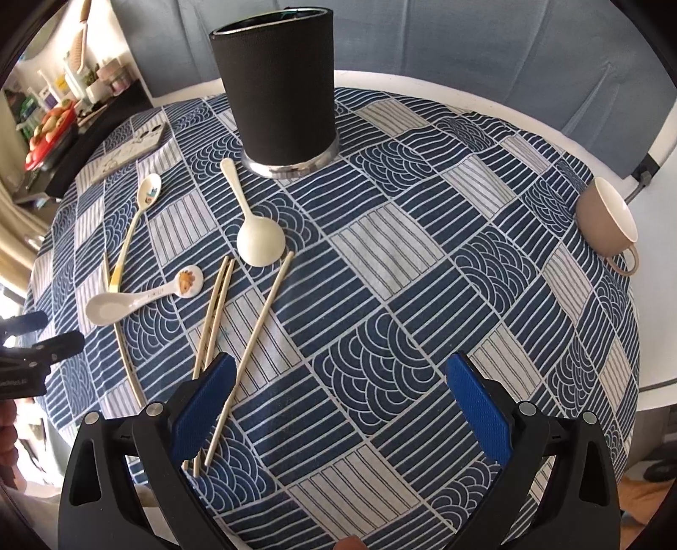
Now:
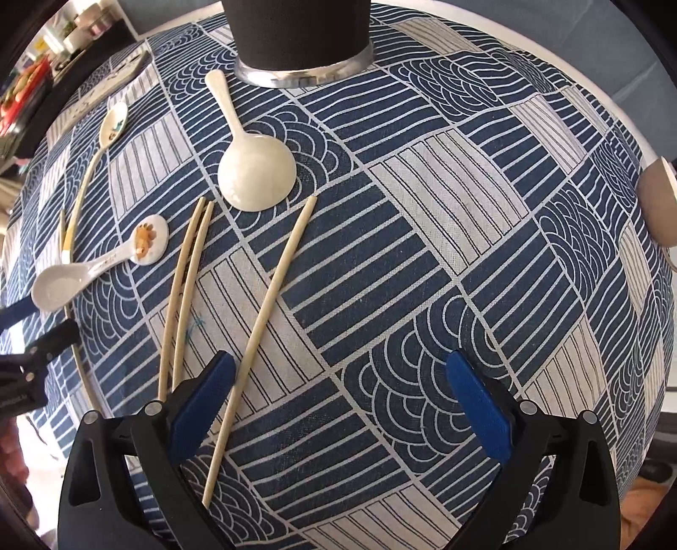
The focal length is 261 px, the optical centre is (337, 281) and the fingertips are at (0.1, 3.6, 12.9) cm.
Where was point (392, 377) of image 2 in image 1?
[343, 365]
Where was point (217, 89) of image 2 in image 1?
[230, 176]
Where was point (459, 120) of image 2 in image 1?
[395, 195]
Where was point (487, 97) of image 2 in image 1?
[421, 171]
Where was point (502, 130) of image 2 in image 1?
[430, 196]
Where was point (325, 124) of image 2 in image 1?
[303, 208]
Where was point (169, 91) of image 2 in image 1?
[192, 170]
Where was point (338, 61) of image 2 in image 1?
[313, 157]
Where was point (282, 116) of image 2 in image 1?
[276, 201]
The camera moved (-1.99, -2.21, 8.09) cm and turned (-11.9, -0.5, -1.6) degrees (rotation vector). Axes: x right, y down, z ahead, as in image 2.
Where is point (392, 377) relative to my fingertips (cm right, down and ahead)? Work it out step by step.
Same point in image 1: (343, 365)
Lens distortion: small
Without the rotation = (343, 365) rotated by (11.9, 0.5, 1.6) degrees = (343, 308)
Shift in y = 308 - 377 = -69 px
Pixels from centre = 308 - 281 = 27 px
Depth = (focal length · move down - pixels from centre · move ahead) / shift = (261 · (-2.21) - 27 · 8.09) / (-69) = (-576.81 - 218.43) / (-69) = -795.24 / (-69) = 11.5 cm
Right of the camera ≈ 2.6 cm
Down from the camera ≈ 4.5 cm
From the fingertips = (right, down, depth) - fingertips = (2.6, 4.5, 11.5) - (0.1, 3.6, 12.9) = (2.5, 0.9, -1.4) cm
Would the fingertips close on that exact spot? maybe
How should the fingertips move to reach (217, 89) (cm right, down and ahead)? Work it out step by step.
Same point in image 1: (230, 176)
Lens distortion: too large to triangulate
Depth by eye ≈ 14.3 cm
Right of the camera ≈ -9.2 cm
Down from the camera ≈ -14.7 cm
From the fingertips = (right, down, depth) - fingertips = (-9.2, -14.7, 14.3) - (0.1, 3.6, 12.9) = (-9.3, -18.3, 1.4) cm
Would the fingertips close on that exact spot? no
